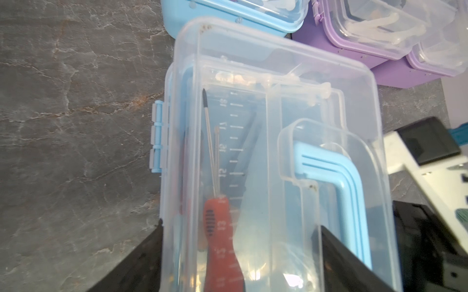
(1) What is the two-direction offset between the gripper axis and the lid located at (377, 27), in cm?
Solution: The gripper should go 17.3 centimetres to the right and 11.7 centimetres up.
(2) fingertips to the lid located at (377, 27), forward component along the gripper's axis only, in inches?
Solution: 6.8 inches ahead.
